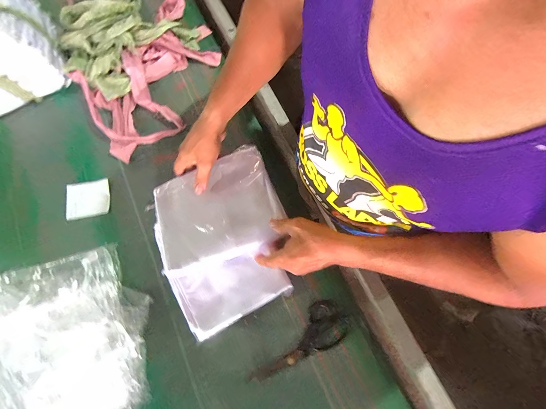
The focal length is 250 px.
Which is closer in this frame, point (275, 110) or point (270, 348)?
point (270, 348)

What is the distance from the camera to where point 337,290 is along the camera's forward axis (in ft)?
1.571

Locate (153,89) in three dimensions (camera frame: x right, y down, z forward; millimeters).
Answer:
(-301, -289, 620)

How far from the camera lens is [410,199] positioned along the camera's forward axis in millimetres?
249

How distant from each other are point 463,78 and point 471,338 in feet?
5.308

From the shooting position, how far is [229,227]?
1.476 ft

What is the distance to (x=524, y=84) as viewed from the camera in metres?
0.144

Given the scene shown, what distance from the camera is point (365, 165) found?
277 mm

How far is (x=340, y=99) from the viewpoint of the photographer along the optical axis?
0.255 meters

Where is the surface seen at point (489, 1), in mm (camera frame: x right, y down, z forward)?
(124, -116, 141)

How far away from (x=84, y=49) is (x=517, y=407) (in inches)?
84.60

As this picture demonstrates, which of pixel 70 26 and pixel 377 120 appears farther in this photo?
pixel 70 26

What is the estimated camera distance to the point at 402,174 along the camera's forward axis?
23.8 centimetres

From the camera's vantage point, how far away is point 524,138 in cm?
15.5

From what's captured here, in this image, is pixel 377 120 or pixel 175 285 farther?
pixel 175 285

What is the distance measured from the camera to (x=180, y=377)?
47.2cm

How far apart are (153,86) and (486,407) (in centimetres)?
190.6

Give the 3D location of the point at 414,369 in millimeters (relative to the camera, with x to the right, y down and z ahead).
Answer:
(250, 293, 435)

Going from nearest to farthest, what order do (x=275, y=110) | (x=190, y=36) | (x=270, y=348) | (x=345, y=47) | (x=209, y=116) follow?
1. (x=345, y=47)
2. (x=209, y=116)
3. (x=270, y=348)
4. (x=275, y=110)
5. (x=190, y=36)

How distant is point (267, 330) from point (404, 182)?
38.3 centimetres

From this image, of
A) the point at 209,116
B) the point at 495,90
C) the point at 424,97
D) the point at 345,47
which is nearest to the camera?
the point at 495,90

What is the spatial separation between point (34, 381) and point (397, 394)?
0.636 meters

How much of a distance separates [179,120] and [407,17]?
52.9 centimetres
